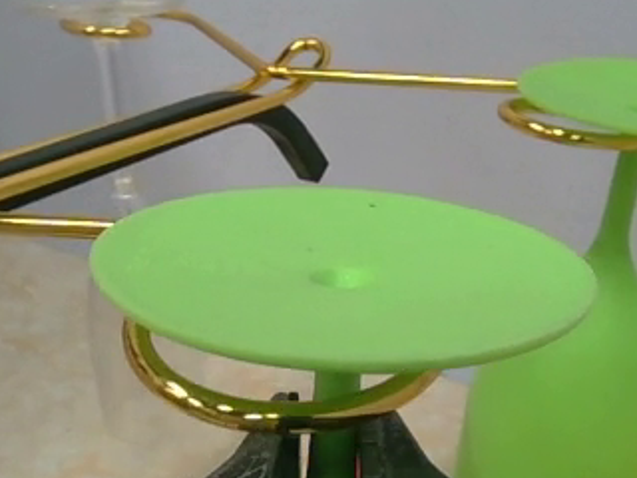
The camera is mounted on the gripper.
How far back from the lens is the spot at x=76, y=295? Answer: 70.9 cm.
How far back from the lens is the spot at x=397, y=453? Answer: 11.1 cm.
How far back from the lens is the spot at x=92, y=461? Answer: 50.5 cm.
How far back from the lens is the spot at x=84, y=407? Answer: 56.0 cm.
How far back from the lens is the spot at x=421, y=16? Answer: 52.3 cm.
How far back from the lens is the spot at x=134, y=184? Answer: 74.2 cm.
